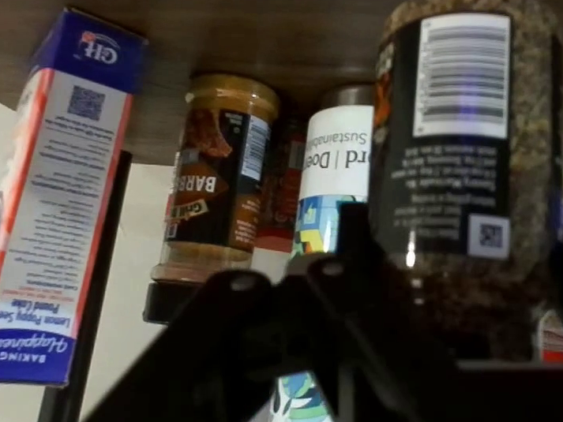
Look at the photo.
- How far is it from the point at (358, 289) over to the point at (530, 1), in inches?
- Best guess: 3.5 in.
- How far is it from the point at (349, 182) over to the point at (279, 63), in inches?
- Best guess: 2.9 in.
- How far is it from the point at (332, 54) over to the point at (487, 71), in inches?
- Best guess: 6.1 in.
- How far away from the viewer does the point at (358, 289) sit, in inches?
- Close to 4.6 in.
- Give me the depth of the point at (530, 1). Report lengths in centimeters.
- It's roughly 14.2 cm from the lens.
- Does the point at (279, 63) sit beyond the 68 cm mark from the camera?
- no
